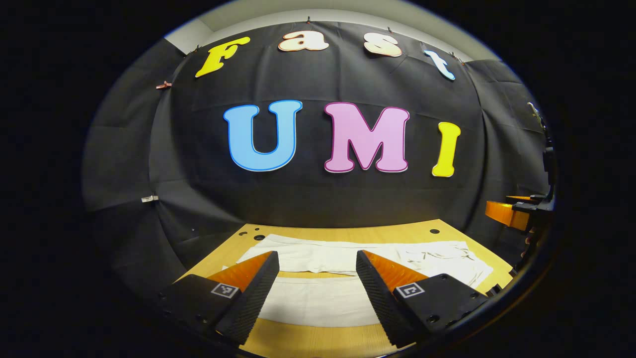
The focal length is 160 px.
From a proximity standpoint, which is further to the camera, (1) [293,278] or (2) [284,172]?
(2) [284,172]

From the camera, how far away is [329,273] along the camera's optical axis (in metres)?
0.44

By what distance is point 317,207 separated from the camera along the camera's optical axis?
2.298 ft

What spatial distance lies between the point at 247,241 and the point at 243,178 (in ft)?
1.06

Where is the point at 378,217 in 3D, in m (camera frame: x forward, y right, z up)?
(0.708, 0.288, -0.186)

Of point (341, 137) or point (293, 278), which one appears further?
point (341, 137)

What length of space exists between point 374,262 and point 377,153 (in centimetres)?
54.6

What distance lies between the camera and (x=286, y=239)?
655 mm

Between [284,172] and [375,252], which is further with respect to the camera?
[284,172]

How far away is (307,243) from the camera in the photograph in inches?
24.45

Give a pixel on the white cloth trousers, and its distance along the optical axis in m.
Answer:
[348, 258], 0.512 m

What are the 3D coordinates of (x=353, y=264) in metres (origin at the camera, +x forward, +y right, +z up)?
(0.475, 0.123, -0.320)

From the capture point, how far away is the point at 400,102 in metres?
0.51

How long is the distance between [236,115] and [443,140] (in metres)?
0.94

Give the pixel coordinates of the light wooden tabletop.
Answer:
[318,340]

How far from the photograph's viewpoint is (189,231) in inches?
24.50

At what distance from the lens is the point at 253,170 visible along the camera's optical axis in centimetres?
62.4

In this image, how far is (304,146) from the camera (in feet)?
1.96

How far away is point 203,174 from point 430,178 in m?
1.08
